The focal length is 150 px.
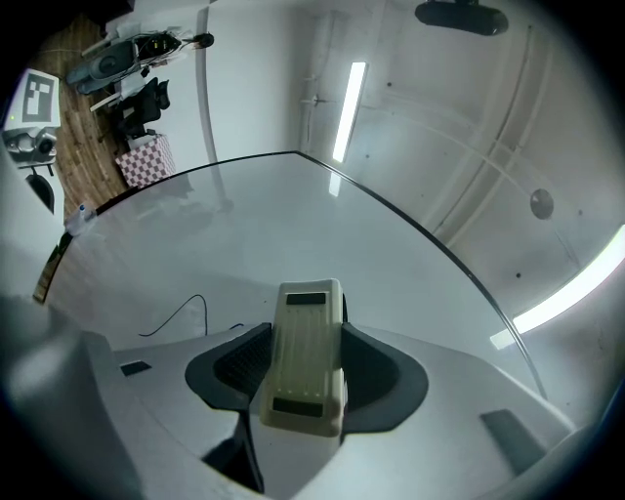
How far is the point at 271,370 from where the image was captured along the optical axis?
81 mm

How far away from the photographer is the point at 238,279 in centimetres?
15.0

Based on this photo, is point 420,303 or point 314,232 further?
point 314,232

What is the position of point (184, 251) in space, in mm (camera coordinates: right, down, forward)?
(-171, 2, 163)

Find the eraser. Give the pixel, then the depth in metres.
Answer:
(308, 357), 0.083 metres

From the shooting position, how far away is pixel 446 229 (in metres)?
1.535

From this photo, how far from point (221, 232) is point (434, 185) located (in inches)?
90.75

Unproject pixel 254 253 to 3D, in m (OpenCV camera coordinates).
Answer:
(-0.070, 0.005, 0.175)

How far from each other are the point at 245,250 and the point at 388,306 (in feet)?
0.596

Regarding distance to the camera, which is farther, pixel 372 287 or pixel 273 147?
pixel 273 147

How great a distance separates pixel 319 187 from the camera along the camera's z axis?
12.42 inches

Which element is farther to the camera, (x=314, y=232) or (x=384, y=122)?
(x=384, y=122)

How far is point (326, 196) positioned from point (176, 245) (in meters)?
0.275

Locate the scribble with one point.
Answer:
(177, 312)

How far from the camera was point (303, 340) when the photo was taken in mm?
90

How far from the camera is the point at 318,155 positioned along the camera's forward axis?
276.2cm

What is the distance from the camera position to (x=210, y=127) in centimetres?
168.3

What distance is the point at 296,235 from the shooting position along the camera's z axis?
204 millimetres

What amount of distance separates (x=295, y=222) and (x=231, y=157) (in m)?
2.912
